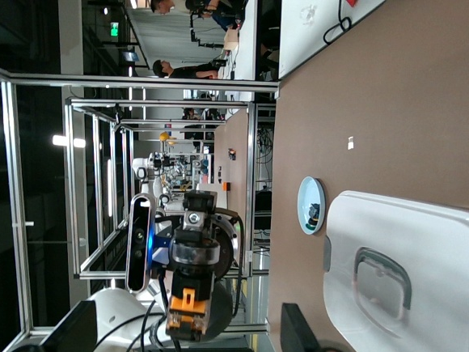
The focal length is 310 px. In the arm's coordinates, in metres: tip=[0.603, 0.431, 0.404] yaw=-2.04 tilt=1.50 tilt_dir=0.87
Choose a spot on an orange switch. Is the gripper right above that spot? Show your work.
Orange switch: at (192, 306)
Going straight down, the gripper lands: right of the image
Gap right in the image ≈ -0.115 m
Gap up in the image ≈ -0.025 m
Image right, in the arm's axes = (cos(yaw), sin(yaw)) = (cos(-2.04), sin(-2.04)) = (-0.452, -0.892)
Image up, in the arm's axes = (-sin(yaw), cos(yaw)) = (0.892, -0.452)
Move = gap right × image right + gap up × image up = -0.115 × (-0.452, -0.892) + (-0.025) × (0.892, -0.452) = (0.030, 0.114) m
New position = tip + move = (0.603, 0.431) + (0.030, 0.114) = (0.633, 0.545) m
Length of the move = √(0.030² + 0.114²) = 0.118 m
Lined up (within 0.02 m)? 0.118 ≥ 0.02, so no
